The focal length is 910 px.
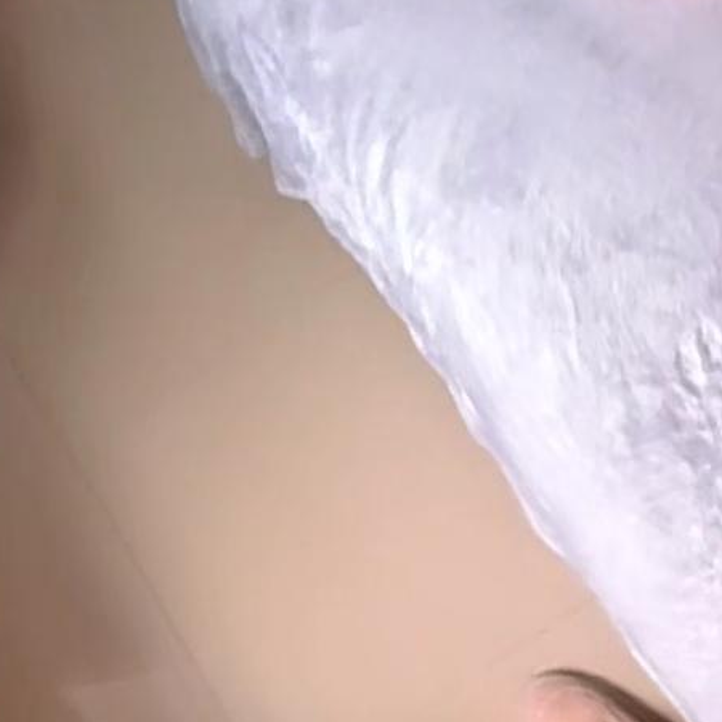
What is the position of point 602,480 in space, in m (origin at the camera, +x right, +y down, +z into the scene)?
(0.209, 0.106, 0.776)

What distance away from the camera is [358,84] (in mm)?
898

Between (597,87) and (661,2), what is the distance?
94 mm

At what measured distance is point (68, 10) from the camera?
1726mm

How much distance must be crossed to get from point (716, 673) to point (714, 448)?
7.47 inches

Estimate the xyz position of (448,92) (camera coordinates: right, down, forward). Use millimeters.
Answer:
(81, -235, 881)

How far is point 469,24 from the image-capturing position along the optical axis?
90.0 centimetres

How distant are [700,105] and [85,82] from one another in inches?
49.49

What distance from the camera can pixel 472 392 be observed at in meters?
0.894

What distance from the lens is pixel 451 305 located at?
33.62 inches

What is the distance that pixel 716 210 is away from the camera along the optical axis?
0.823 m

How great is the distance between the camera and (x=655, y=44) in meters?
0.862

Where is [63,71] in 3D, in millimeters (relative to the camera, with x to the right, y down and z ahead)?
(-529, -498, 1767)

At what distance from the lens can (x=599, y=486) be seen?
0.779 m

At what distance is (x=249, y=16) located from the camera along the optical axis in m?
0.960
